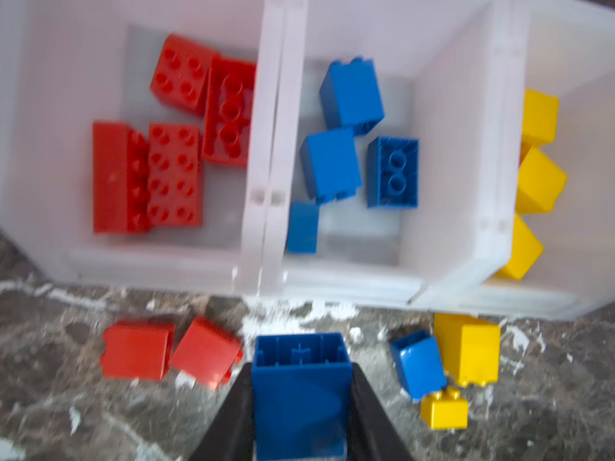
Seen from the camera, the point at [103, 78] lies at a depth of 16.0 cm.
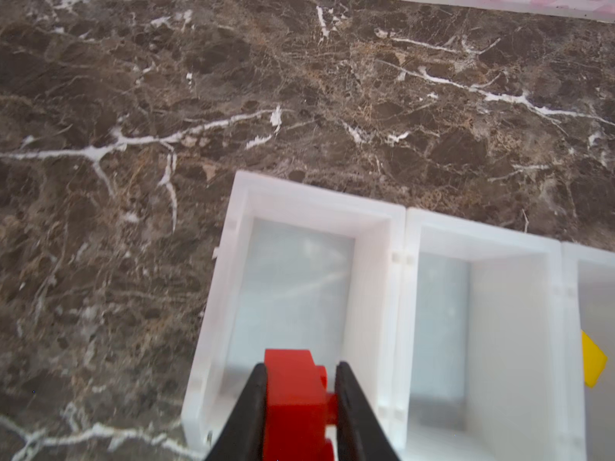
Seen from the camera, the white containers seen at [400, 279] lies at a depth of 17.4 cm.
